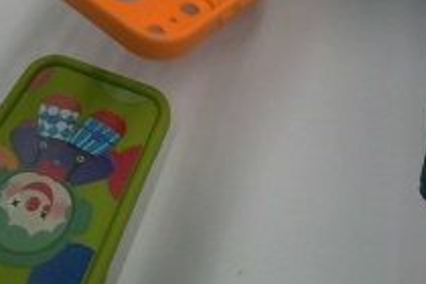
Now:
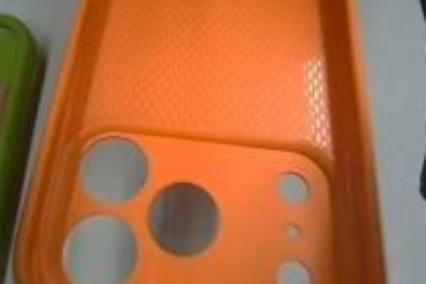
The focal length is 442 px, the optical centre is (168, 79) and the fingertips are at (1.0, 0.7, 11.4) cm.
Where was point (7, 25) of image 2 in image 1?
[152, 96]
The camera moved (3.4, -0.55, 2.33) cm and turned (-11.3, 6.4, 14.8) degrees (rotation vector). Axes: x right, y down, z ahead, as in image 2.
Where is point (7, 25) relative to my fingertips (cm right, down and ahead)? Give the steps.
Match in image 1: (152, 96)
Lens distortion: small
Without the rotation = (152, 96) rotated by (11.3, -6.4, -14.8) degrees = (96, 19)
Parallax in x = 96 - 7 = 89 px
Pixels from centre = 96 - 168 = -72 px
Depth = (focal length · move right - pixels from centre · move ahead) / parallax = (442 · 3.4 - (-72) · 2.33) / 89 = (1502.8 - (-167.76)) / 89 = 1670.56 / 89 = 18.8 cm
Right of the camera = (x - centre x) · depth / focal length = (7 - 168) · 18.8 / 442 = -6.8 cm
Down from the camera = (y - centre y) · depth / focal length = (25 - 79) · 18.8 / 442 = -2.3 cm
Offset = (right, down, depth) - fingertips = (-6.8, -2.3, 18.8) - (1.0, 0.7, 11.4) = (-7.8, -3.0, 7.4) cm
If I closed now, would that point be between the fingertips? no
